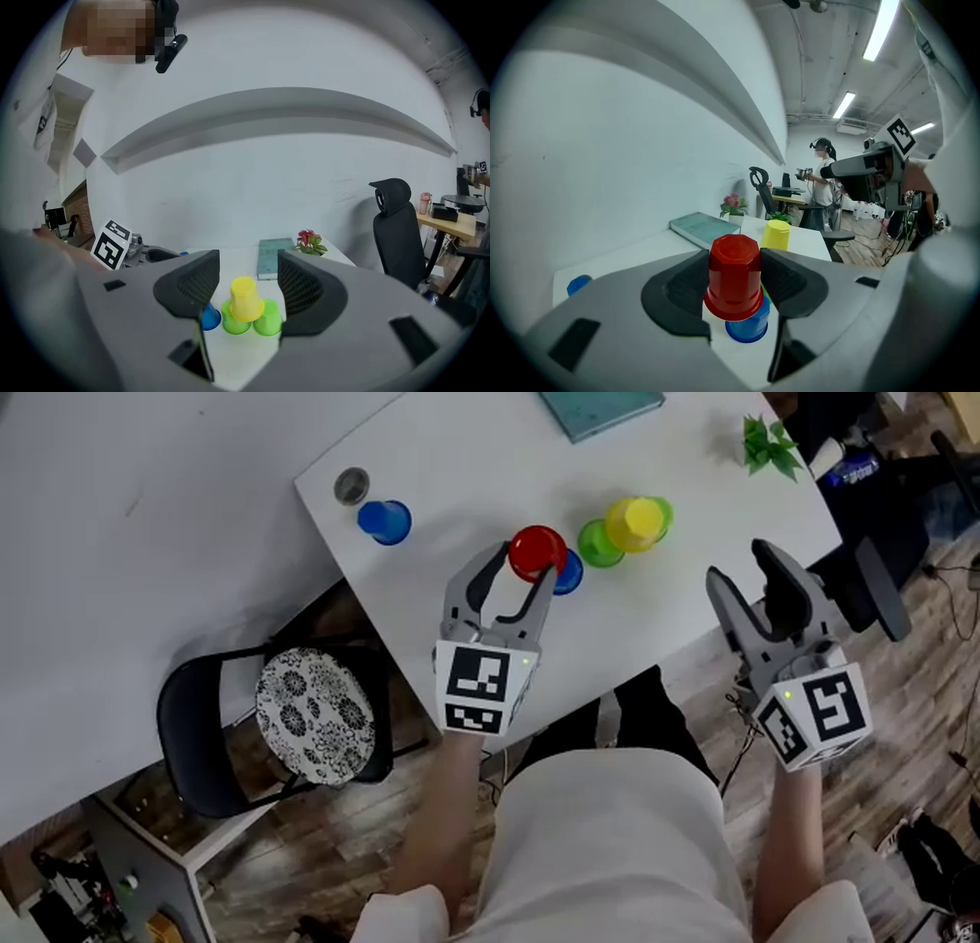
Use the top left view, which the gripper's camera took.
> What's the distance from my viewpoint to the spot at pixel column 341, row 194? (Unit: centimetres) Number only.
53.3
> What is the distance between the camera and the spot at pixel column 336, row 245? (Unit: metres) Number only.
0.558
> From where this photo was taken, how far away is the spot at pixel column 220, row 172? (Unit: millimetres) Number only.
582
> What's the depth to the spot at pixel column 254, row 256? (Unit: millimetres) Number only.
508
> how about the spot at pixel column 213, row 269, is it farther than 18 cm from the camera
No.
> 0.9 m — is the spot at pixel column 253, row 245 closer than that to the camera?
Yes.
